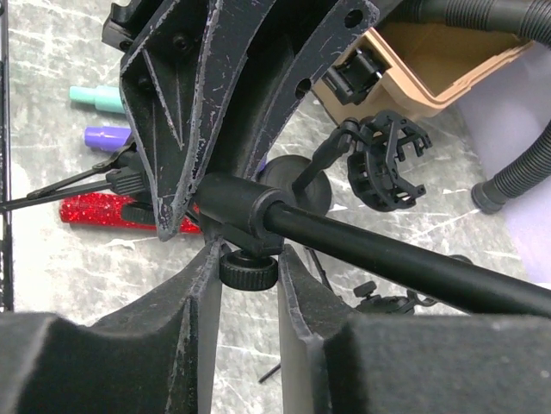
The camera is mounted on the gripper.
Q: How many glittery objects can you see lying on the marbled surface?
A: Just one
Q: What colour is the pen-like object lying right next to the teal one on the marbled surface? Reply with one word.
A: Purple
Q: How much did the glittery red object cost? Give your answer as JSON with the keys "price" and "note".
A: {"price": null, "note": "The photo doesn't show what it cost, so I can't tell."}
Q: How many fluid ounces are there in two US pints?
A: 32 fluid ounces
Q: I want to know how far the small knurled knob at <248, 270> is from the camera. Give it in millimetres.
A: 128
